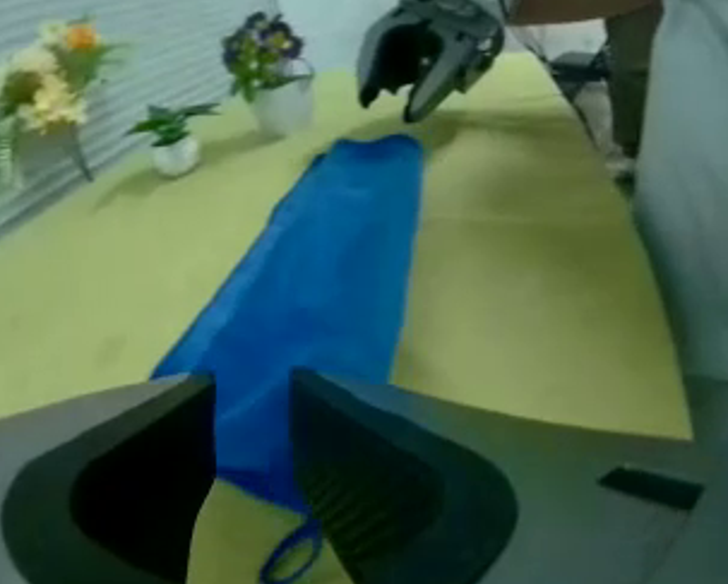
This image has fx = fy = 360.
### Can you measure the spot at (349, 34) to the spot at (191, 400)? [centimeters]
151.7

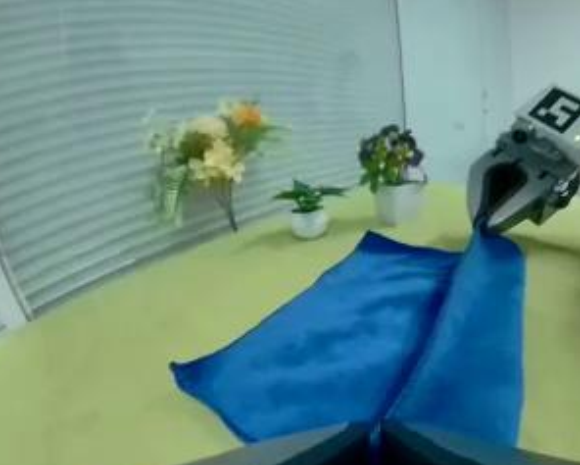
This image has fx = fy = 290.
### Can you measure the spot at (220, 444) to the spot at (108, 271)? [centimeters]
40.5

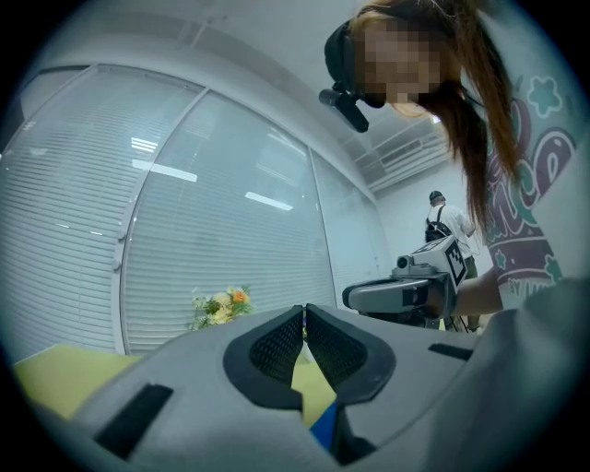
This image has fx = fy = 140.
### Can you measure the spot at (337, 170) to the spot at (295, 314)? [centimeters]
198.9

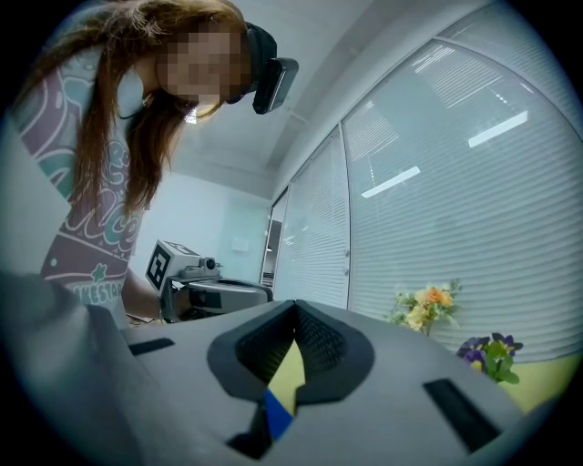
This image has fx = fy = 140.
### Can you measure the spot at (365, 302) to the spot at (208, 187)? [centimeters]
292.6

